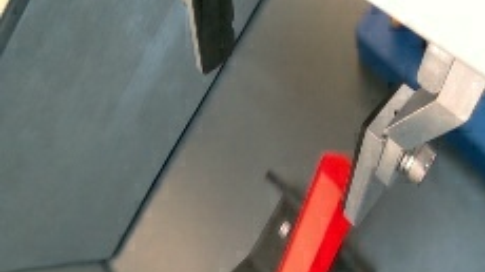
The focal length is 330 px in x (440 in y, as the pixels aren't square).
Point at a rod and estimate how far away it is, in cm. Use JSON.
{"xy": [313, 247], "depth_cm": 27.3}
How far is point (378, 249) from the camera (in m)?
0.344
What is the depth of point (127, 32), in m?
0.397
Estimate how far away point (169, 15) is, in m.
0.404
